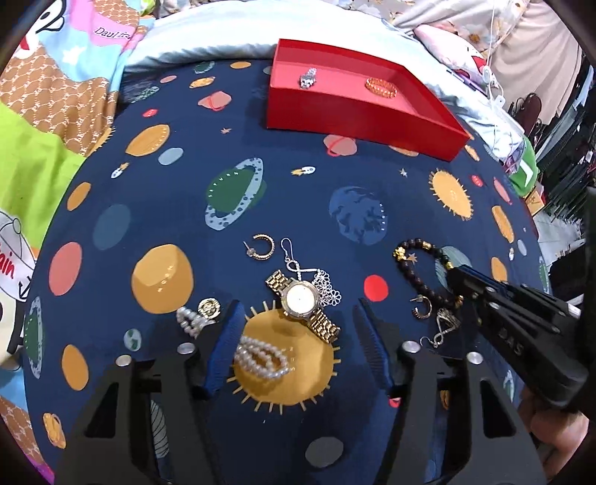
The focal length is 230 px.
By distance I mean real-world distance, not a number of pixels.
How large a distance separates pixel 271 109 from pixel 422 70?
485mm

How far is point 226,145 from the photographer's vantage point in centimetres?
19.2

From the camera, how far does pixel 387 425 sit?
0.107 metres

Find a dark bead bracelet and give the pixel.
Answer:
[414,269]

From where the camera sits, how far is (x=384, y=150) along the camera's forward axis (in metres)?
0.222

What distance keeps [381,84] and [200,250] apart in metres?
0.403

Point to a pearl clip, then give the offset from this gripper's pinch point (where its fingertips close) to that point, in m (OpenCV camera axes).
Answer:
[263, 360], offset (-0.020, 0.032, -0.014)

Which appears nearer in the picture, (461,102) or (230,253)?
(230,253)

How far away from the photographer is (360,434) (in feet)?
0.339

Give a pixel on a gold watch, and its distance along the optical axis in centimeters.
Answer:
(304,299), 12.9 centimeters

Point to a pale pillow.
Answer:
[209,41]

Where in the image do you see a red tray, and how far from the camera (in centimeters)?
(358, 116), 19.6 centimeters

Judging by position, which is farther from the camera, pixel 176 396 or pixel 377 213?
pixel 377 213

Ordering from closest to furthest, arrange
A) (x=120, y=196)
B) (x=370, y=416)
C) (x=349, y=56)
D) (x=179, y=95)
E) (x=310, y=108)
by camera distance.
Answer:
(x=370, y=416) → (x=120, y=196) → (x=310, y=108) → (x=179, y=95) → (x=349, y=56)

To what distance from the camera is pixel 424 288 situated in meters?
0.154

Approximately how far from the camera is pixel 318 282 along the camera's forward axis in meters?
0.147

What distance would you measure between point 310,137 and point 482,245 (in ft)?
0.714

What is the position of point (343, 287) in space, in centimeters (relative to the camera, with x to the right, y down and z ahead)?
(3.0, 3.0, 14.9)

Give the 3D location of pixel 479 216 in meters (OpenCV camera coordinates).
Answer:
(0.217, -0.032, 0.210)

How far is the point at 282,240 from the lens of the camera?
0.156 metres

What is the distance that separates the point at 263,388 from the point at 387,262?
122 mm

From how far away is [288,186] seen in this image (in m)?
0.179
